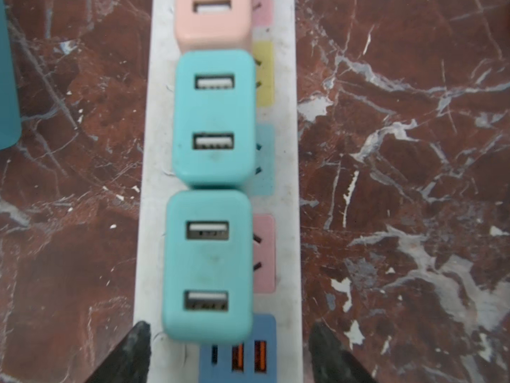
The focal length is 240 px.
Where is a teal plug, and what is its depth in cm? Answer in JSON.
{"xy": [208, 236], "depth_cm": 6.9}
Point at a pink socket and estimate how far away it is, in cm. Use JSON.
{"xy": [213, 8], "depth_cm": 7.8}
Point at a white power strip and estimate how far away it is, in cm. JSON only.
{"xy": [173, 375], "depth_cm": 10.7}
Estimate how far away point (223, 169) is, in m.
0.070
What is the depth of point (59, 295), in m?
0.147
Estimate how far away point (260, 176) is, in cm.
11.6
